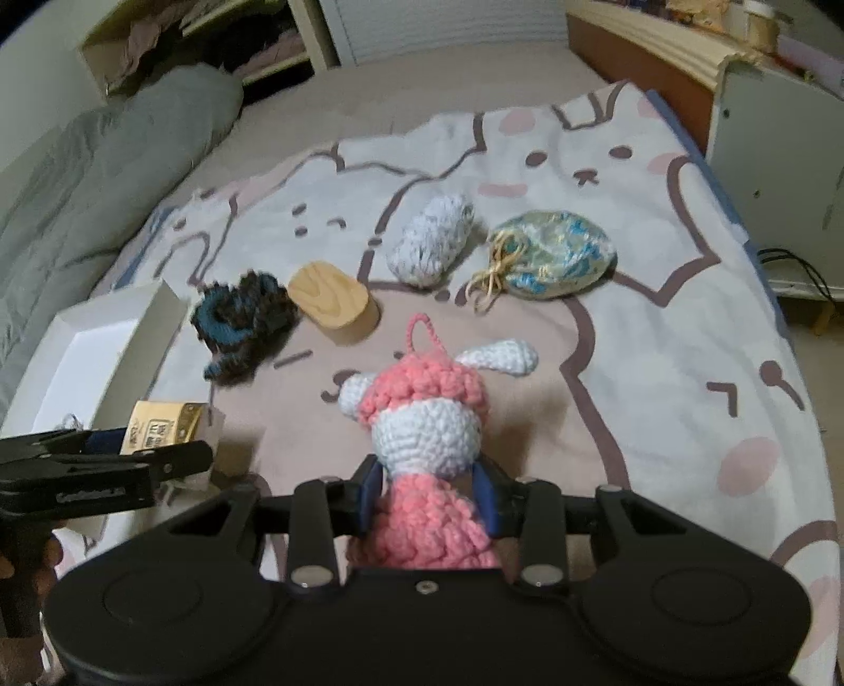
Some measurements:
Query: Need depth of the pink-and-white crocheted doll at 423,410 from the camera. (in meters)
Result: 0.126
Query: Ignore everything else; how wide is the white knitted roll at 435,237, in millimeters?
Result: 43
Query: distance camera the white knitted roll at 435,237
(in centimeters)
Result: 26.6
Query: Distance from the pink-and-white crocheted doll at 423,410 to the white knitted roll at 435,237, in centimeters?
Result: 17.4
